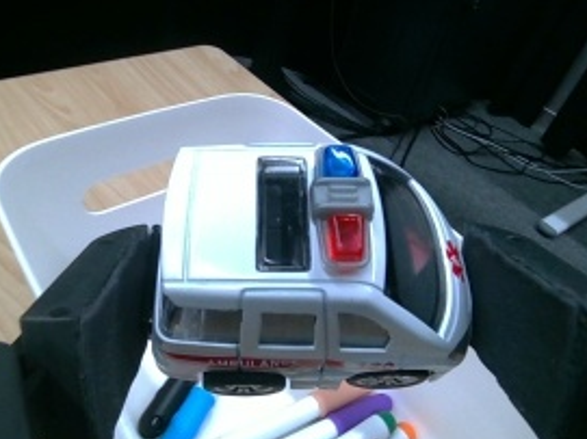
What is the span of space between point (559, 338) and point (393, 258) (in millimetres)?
30

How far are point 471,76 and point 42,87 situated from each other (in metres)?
1.740

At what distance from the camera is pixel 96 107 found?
0.507 metres

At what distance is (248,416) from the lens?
0.977 feet

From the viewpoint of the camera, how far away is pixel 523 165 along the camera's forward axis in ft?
6.234

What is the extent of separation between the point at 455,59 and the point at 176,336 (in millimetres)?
1805

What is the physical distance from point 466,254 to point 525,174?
197.7cm

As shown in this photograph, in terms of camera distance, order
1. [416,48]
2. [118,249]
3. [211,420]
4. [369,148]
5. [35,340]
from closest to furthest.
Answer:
1. [35,340]
2. [118,249]
3. [211,420]
4. [416,48]
5. [369,148]

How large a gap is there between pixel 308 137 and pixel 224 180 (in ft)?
0.683

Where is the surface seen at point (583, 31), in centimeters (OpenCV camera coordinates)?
(109.3, -71.3, 183.8)

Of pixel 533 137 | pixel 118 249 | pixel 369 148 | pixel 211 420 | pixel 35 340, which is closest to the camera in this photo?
pixel 35 340

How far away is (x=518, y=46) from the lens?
1981 millimetres

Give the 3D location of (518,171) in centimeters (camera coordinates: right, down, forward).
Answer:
(86.5, -18.4, 186.6)

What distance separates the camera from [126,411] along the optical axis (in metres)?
0.282

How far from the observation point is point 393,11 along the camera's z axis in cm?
150.1

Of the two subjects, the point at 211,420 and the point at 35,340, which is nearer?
the point at 35,340

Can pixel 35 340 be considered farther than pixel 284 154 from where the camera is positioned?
No

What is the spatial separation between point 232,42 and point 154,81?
94.4 centimetres

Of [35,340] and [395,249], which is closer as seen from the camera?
[35,340]

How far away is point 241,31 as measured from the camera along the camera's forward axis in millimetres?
1420

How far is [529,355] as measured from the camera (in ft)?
0.255

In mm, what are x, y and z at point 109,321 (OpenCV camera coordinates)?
(-29, 16, 71)

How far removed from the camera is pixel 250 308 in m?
0.079
